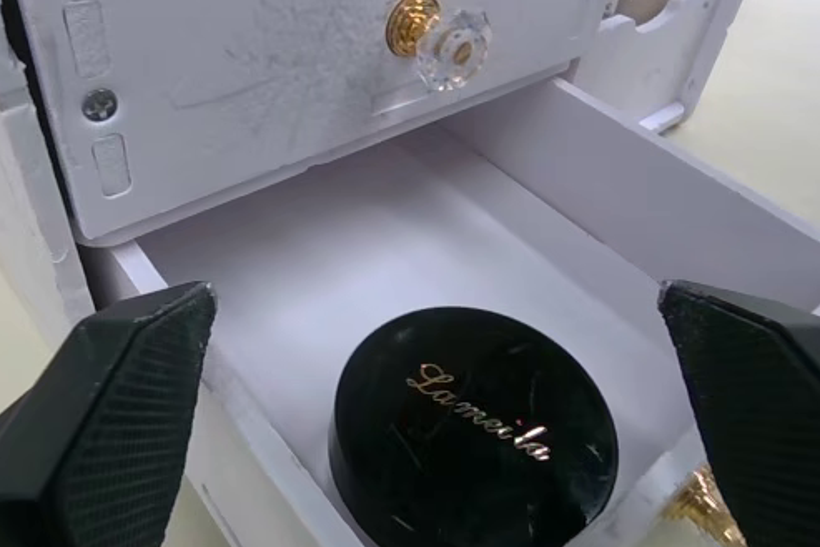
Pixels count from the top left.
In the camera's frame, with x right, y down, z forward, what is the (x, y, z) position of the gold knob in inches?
[0.4, -1.8, 5.4]
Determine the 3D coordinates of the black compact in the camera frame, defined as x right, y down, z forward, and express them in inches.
[0.6, 1.2, 3.7]
